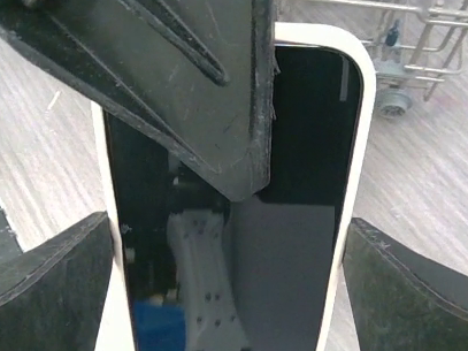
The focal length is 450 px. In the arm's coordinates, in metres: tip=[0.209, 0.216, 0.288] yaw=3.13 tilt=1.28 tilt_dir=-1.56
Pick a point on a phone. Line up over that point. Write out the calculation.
Phone: at (244, 274)
Where the gripper would land: (226, 225)
Gap right in the picture ≈ 0.005 m
Gap up in the picture ≈ -0.016 m
Picture right, in the arm's axes = (cos(yaw), sin(yaw)) = (cos(3.13), sin(3.13)) = (-1.000, 0.012)
Picture up, in the arm's axes = (-sin(yaw), cos(yaw)) = (-0.012, -1.000)
Move = gap right × picture right + gap up × picture up = 0.005 × (-1.000, 0.012) + (-0.016) × (-0.012, -1.000) = (-0.005, 0.016) m
Target = tip + move = (0.209, 0.216) + (-0.005, 0.016) = (0.204, 0.232) m
Length of the move = √((-0.005)² + 0.016²) = 0.017 m
Already lined up (within 0.02 m)? 0.017 < 0.02, so yes
